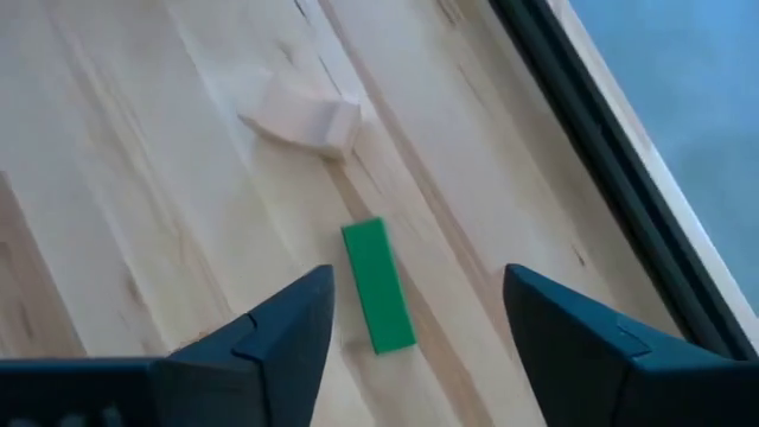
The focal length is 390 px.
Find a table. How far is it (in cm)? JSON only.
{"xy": [141, 214], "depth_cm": 23.8}
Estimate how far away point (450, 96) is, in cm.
24.3
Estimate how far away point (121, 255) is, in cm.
23.6
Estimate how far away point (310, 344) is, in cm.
8.3
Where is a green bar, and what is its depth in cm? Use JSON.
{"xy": [378, 285], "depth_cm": 22.0}
